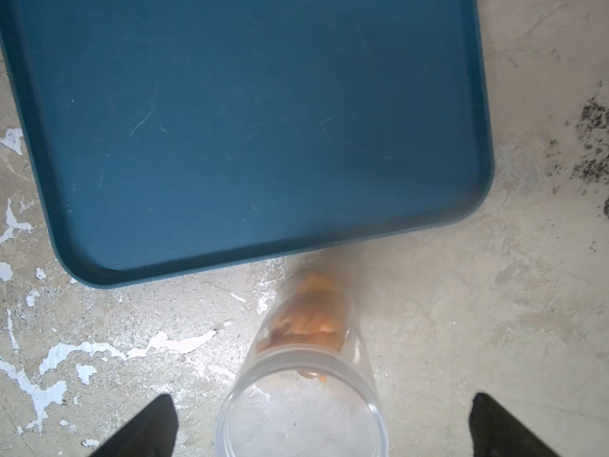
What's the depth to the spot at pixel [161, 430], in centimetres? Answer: roughly 8.9 cm
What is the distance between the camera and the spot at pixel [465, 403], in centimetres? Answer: roughly 22.6 cm
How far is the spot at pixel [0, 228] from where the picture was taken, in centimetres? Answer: roughly 23.8 cm
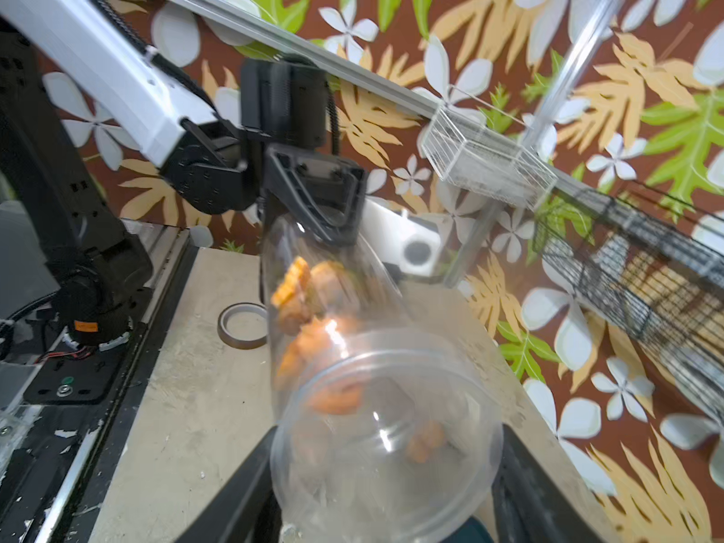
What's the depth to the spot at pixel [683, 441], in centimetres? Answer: roughly 41.9 cm
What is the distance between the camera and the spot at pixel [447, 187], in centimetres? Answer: roughly 78.0 cm
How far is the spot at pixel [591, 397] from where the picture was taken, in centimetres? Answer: roughly 54.5 cm
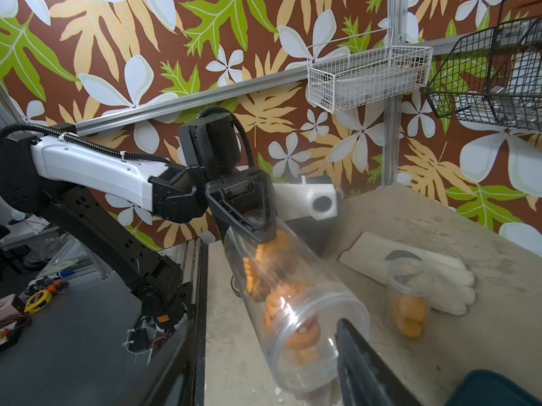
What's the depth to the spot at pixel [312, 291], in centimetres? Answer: roughly 12.2 cm
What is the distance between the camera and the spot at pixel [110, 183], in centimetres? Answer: roughly 32.1 cm
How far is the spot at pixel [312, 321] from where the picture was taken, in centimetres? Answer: roughly 11.5 cm
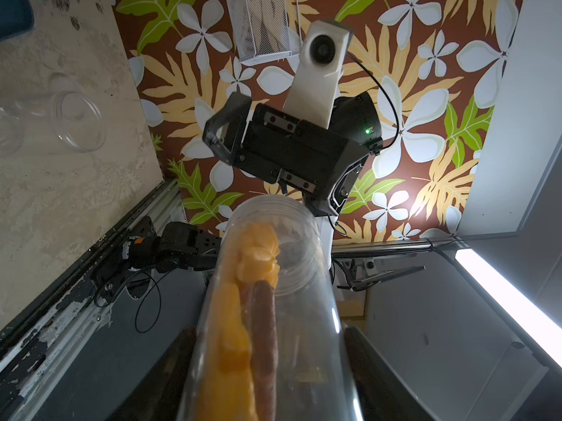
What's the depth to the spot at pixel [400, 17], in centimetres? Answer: roughly 56.9 cm
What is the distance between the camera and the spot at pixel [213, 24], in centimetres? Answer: roughly 57.0 cm
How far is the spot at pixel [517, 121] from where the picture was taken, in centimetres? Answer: roughly 69.6 cm
